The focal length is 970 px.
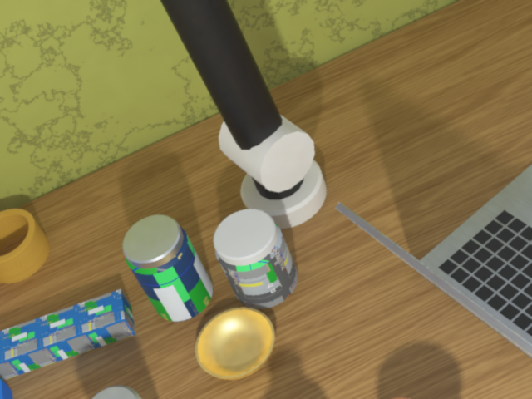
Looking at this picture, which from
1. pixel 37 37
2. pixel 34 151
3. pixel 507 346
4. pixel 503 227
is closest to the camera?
pixel 507 346

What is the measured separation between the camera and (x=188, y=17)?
40.00 inches

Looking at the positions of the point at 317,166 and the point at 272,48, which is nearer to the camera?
the point at 317,166

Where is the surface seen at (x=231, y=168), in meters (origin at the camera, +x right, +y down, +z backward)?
(-0.048, -0.043, -1.355)

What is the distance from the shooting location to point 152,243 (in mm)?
1129

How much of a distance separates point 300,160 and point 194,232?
0.628 feet

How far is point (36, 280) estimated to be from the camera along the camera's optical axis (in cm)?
131.5

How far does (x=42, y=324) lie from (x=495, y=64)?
70.1cm

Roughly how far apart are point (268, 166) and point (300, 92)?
0.918 feet

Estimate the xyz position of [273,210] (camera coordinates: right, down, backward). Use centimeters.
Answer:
(1.0, 1.4, -123.4)

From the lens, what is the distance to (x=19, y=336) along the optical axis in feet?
3.961

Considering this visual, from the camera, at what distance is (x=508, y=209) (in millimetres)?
1165

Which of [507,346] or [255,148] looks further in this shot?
[255,148]

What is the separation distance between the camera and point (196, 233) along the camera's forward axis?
4.241 feet

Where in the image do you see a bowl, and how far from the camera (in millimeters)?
(235, 343), 1153 millimeters

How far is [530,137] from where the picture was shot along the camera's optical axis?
1245 millimetres

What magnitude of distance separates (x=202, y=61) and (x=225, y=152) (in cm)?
18.5

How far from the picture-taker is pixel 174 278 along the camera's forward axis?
1.138 m
